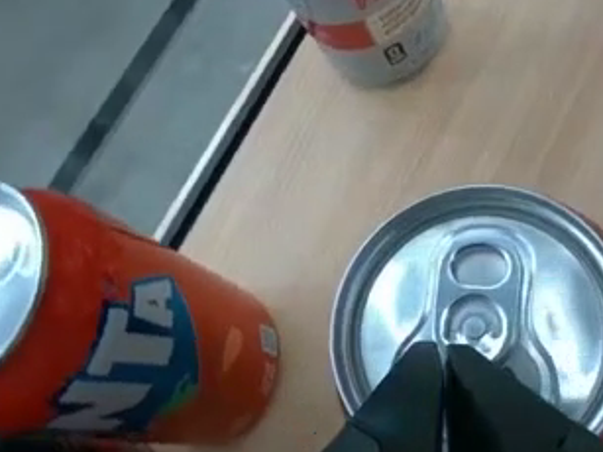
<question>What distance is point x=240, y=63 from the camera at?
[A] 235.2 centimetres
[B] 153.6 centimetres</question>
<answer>B</answer>
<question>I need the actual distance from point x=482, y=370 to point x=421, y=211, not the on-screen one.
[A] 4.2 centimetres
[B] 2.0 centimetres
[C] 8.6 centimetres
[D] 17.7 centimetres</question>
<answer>A</answer>
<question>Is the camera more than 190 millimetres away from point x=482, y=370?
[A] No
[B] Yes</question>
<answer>A</answer>
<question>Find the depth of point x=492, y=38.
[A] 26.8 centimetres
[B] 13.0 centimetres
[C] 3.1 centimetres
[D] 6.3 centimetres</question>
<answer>A</answer>
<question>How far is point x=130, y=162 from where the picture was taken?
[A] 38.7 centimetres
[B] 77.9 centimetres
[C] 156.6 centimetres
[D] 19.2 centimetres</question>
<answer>C</answer>
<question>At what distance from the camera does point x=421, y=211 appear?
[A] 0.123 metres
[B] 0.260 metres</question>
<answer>A</answer>
